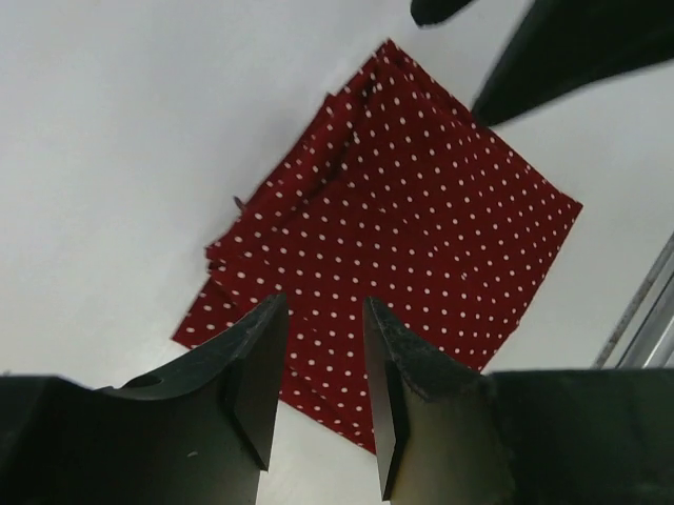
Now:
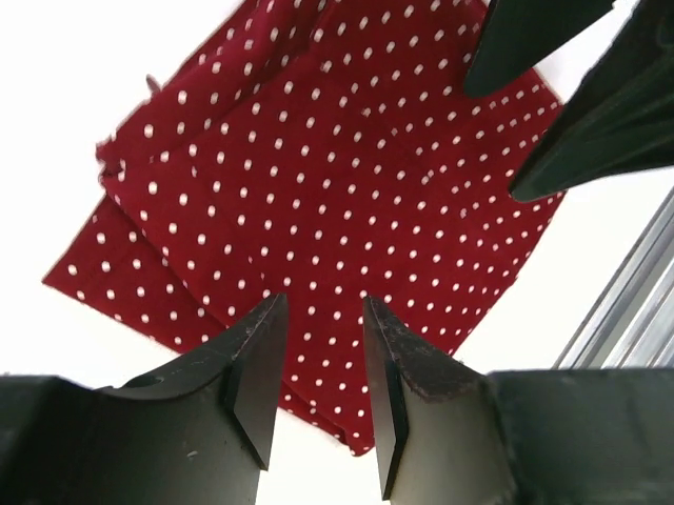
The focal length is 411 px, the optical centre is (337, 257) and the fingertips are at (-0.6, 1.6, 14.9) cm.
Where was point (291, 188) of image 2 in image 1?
[332, 267]
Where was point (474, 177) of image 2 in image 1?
[471, 247]
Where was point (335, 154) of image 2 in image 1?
[361, 241]
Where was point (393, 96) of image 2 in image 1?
[402, 196]
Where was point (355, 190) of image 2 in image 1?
[378, 265]
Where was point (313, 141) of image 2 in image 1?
[345, 234]
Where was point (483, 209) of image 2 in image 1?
[481, 272]
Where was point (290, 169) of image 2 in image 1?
[330, 254]
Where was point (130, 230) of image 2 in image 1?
[226, 302]
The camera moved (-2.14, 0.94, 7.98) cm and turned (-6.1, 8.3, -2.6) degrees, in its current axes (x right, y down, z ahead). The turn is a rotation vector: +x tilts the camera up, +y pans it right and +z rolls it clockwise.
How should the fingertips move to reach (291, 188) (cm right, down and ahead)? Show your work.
Same point in image 1: (332, 267)
Lens distortion: small
Corrected for the turn = (332, 267) rotated by (6.1, -8.3, 2.6) degrees = (272, 221)
Shift in y = 221 − 188 = 33 px
Pixels from centre = 221 − 257 = -36 px
Depth = (focal length × move down − pixels from centre × move ahead) ÷ shift = (411 × 0.94 − (-36) × 7.98) ÷ 33 = (386.34 − (-287.28)) ÷ 33 = 673.62 ÷ 33 = 20.4 cm
Right of the camera = (x − centre x) × depth ÷ focal length = (291 − 337) × 20.4 ÷ 411 = -2.3 cm
Down from the camera = (y − centre y) × depth ÷ focal length = (188 − 257) × 20.4 ÷ 411 = -3.4 cm
Offset = (right, down, depth) − fingertips = (-2.3, -3.4, 20.4) − (-0.6, 1.6, 14.9) = (-1.7, -5.0, 5.5) cm
Between the fingers? no
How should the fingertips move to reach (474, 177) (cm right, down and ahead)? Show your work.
Same point in image 1: (471, 247)
Lens distortion: small
Corrected for the turn = (471, 247) rotated by (6.1, -8.3, 2.6) degrees = (410, 209)
Shift in x = 410 − 474 = -64 px
Pixels from centre = 410 − 337 = 73 px
Depth = (focal length × move right − pixels from centre × move ahead) ÷ shift = (411 × (-2.14) − 73 × 7.98) ÷ (-64) = (-879.54 − 582.54) ÷ (-64) = -1462.08 ÷ (-64) = 22.8 cm
Right of the camera = (x − centre x) × depth ÷ focal length = (474 − 337) × 22.8 ÷ 411 = 7.6 cm
Down from the camera = (y − centre y) × depth ÷ focal length = (177 − 257) × 22.8 ÷ 411 = -4.4 cm
Offset = (right, down, depth) − fingertips = (7.6, -4.4, 22.8) − (-0.6, 1.6, 14.9) = (8.2, -6.0, 7.9) cm
Between the fingers? no
